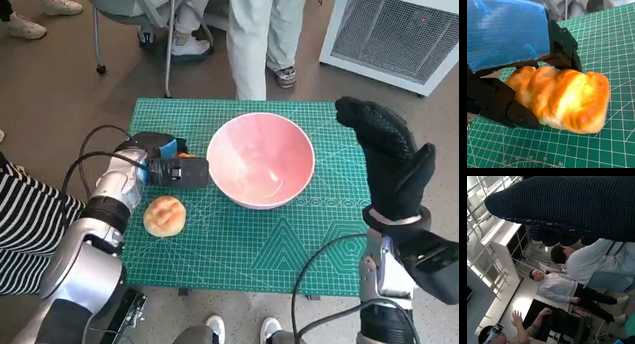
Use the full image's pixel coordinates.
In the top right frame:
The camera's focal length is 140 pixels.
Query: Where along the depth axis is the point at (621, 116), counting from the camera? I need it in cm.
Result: 13 centimetres, roughly.
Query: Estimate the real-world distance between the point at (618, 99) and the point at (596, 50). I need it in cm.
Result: Around 8 centimetres, point to point.
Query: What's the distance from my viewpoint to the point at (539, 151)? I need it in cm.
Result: Its depth is about 13 centimetres.
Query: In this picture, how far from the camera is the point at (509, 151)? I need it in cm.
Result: Close to 15 centimetres.
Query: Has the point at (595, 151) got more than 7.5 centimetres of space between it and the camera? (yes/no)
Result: yes
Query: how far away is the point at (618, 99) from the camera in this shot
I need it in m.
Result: The point at (618, 99) sits about 0.14 metres away.
